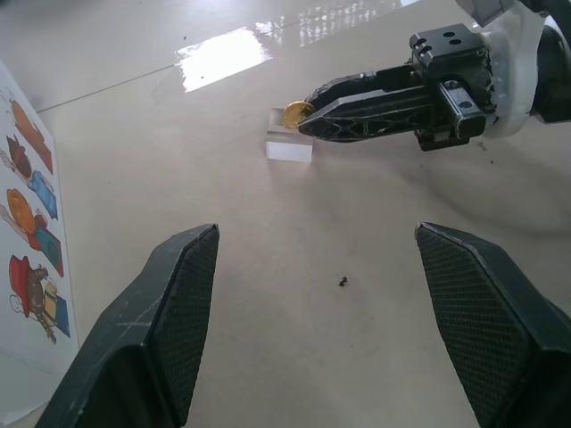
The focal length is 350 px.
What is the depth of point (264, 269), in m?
0.18
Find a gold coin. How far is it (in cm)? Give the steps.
Pixel: (294, 114)
Endpoints: (285, 125), (306, 101)
Span in the image = √((306 - 285)² + (125 - 101)²) = 32 px
Actual span ≈ 1.9 cm
Depth = focal length · actual span / span in the image = 350 · 1.9 / 32 = 20.8 cm
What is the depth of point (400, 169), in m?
0.22
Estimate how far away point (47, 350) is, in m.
0.13
